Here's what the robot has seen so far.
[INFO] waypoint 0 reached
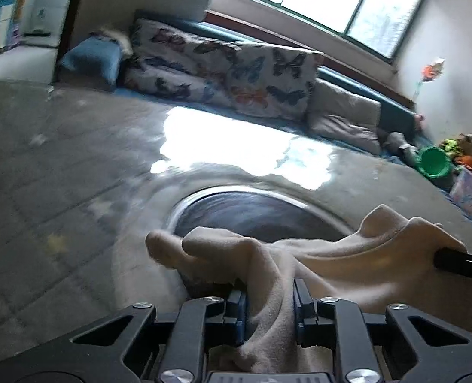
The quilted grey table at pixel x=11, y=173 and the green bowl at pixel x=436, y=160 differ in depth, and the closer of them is the quilted grey table.
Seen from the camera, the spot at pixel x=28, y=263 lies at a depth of 18.9 centimeters.
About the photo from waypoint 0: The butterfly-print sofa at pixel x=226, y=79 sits 169.0 centimeters from the camera.
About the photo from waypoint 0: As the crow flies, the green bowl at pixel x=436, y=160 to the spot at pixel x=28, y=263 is 238.2 centimeters.
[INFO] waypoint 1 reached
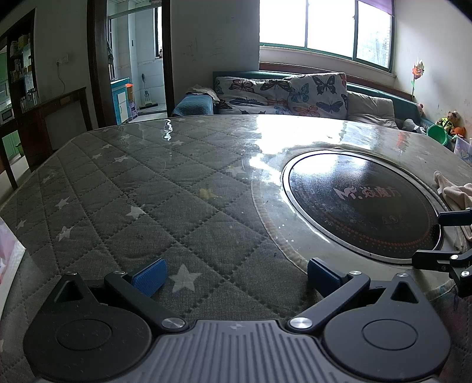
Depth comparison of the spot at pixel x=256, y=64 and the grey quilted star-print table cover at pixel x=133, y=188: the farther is the spot at pixel x=256, y=64.
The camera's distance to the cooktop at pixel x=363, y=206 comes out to 22.3 centimeters.
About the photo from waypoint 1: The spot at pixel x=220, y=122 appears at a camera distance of 43.9 centimeters.
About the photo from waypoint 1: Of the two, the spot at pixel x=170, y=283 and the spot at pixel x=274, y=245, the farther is the spot at pixel x=274, y=245.
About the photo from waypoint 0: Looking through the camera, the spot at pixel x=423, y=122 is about 238.3 centimeters away.
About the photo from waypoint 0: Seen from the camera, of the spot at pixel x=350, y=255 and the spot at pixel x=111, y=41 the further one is the spot at pixel x=111, y=41.
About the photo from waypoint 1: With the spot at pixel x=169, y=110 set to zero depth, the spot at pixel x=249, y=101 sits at -29.0 centimeters.
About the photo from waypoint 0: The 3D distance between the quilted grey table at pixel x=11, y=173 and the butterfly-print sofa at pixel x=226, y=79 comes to 156.6 centimeters.
